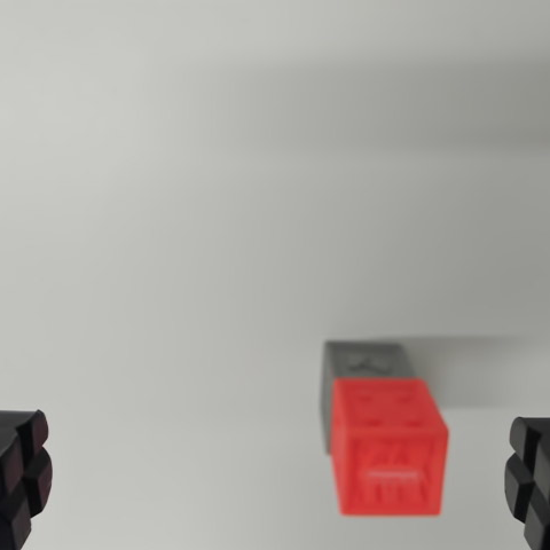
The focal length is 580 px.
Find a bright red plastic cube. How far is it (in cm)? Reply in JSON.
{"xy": [390, 430], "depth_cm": 30.7}
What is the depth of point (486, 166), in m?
0.364
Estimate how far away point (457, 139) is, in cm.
35.8
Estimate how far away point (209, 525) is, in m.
0.456
